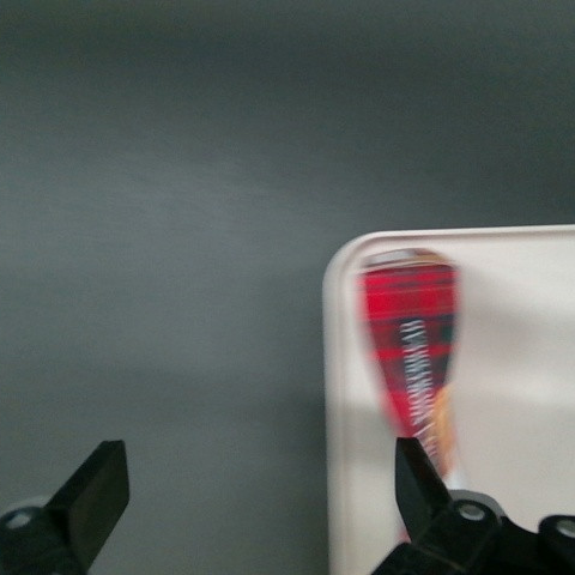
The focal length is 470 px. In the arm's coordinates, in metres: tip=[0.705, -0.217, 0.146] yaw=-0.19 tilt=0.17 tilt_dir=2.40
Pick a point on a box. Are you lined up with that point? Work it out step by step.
Box: at (413, 347)
Going straight down, the gripper lands at: (302, 360)
Offset right in the picture ≈ 0.061 m
Offset up in the picture ≈ 0.021 m
Picture right, in the arm's axes = (cos(yaw), sin(yaw)) = (cos(-0.19), sin(-0.19)) = (0.982, -0.189)
Picture up, in the arm's axes = (-sin(yaw), cos(yaw)) = (0.189, 0.982)
Move = offset right * picture right + offset up * picture up = 0.061 * (0.982, -0.189) + 0.021 * (0.189, 0.982) = (0.064, 0.009) m
Target = tip + move = (0.705, -0.217) + (0.064, 0.009) = (0.769, -0.208) m
Distance to move = sqrt(0.064^2 + 0.009^2) = 0.065 m
Lined up (within 0.02 m)? 0.065 >= 0.02, so no
